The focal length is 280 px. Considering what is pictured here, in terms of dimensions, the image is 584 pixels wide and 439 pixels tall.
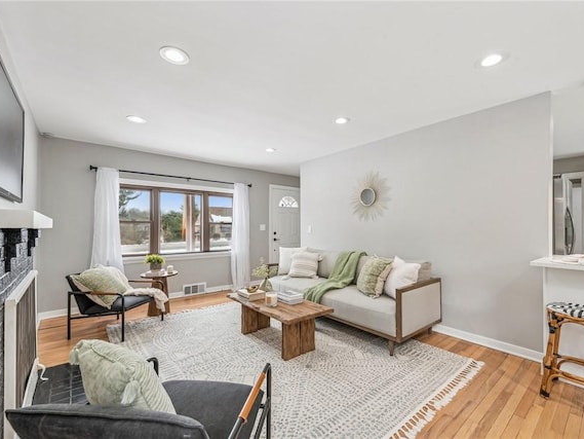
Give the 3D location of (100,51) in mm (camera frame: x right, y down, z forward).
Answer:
(-1313, -1147, 1925)

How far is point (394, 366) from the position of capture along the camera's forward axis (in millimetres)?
2396

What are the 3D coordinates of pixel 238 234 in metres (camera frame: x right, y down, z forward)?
(-1.03, 0.30, 5.39)

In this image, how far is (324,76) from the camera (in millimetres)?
2222

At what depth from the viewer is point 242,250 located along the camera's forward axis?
542 cm

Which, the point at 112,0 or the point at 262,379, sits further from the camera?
the point at 112,0

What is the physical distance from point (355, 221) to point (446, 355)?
2115mm

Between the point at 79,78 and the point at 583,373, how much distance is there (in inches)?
182

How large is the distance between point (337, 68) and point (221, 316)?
10.6ft

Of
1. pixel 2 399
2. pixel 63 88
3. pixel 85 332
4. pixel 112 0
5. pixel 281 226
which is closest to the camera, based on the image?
pixel 2 399

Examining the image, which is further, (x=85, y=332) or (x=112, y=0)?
(x=85, y=332)

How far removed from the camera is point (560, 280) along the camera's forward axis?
2200mm

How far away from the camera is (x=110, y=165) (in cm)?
419

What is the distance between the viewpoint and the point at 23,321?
1.53 metres

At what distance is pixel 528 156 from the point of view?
254cm

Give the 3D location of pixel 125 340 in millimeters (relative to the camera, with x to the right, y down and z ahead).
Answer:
(-1767, 1290, 2985)

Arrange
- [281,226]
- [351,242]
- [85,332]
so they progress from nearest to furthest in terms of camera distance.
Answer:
[85,332] < [351,242] < [281,226]

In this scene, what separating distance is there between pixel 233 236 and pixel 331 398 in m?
3.82

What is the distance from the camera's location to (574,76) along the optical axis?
7.07ft

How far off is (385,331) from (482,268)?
123 centimetres

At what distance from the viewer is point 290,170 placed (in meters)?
5.88

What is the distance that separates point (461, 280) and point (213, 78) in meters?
3.16

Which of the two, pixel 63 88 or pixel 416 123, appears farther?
pixel 416 123
